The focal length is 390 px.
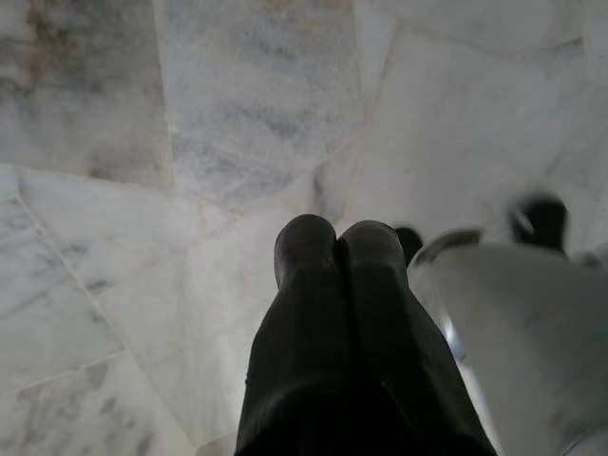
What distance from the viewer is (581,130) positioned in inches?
23.45

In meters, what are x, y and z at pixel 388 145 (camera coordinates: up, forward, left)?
(0.131, 0.612, -0.131)

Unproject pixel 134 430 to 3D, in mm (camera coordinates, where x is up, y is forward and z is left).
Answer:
(-367, 690, 310)

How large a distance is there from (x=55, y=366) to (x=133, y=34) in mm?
588

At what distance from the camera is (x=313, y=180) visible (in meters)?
0.62

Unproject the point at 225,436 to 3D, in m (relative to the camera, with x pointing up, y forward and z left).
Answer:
(-0.375, 0.686, 0.144)

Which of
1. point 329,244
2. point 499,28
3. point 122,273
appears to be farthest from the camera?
point 122,273

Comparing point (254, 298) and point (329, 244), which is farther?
point (254, 298)

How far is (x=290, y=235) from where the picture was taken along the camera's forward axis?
0.324ft

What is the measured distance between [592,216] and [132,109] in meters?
0.76

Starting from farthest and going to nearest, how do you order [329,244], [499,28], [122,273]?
1. [122,273]
2. [499,28]
3. [329,244]

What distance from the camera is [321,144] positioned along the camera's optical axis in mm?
616

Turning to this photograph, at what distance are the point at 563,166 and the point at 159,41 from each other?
26.55 inches

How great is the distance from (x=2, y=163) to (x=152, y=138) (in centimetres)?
26.9

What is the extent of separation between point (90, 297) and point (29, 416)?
25.8cm

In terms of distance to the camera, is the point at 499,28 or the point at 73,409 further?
the point at 73,409

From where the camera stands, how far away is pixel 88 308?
2.194 ft

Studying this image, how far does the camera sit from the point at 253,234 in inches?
25.10

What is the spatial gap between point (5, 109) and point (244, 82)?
1.335ft

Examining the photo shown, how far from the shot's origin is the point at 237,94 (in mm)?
613

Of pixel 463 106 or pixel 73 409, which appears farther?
pixel 73 409

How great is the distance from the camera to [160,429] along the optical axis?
0.69 meters

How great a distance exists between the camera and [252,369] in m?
0.07
